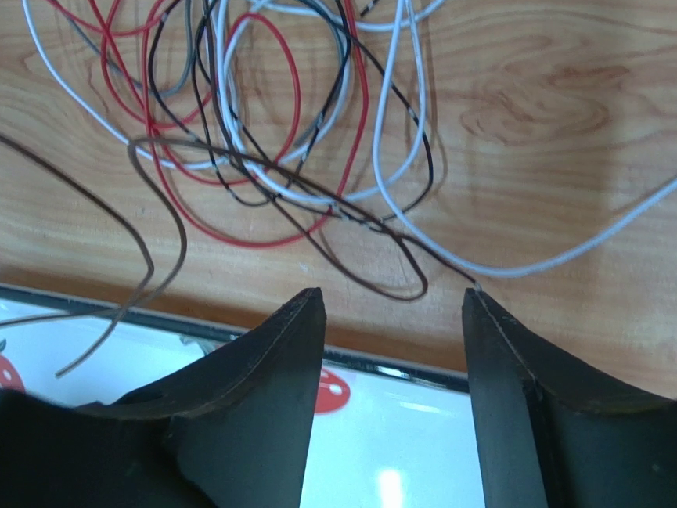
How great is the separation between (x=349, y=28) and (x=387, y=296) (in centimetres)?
9.8

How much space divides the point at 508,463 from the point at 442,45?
0.133 metres

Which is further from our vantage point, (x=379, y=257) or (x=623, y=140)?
(x=379, y=257)

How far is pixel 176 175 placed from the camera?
22.6 centimetres

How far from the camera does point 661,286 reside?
5.98 inches

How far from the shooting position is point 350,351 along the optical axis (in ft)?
0.638

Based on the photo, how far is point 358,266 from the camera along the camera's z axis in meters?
0.198

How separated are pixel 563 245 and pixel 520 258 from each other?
0.015 metres

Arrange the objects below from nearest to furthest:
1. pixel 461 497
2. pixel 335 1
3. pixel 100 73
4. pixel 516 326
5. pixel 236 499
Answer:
pixel 236 499, pixel 516 326, pixel 335 1, pixel 461 497, pixel 100 73

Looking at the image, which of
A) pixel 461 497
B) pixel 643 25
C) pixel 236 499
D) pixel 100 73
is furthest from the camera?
pixel 100 73

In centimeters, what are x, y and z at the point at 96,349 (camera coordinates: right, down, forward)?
(-12.2, 4.9, 27.3)

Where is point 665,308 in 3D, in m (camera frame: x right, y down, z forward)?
(0.106, 0.018, 0.153)

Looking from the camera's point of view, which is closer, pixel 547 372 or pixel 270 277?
pixel 547 372

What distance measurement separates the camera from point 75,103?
0.240 metres

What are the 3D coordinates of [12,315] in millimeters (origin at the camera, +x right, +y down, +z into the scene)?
(-173, 32, 289)

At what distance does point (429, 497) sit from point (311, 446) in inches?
2.19

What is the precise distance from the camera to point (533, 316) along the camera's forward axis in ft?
0.568

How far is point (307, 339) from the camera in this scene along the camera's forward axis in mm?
118

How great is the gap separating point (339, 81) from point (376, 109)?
1.6 cm

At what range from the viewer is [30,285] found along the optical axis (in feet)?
0.945

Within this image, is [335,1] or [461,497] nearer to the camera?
[335,1]

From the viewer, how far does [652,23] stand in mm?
135

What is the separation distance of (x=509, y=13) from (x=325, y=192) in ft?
0.292
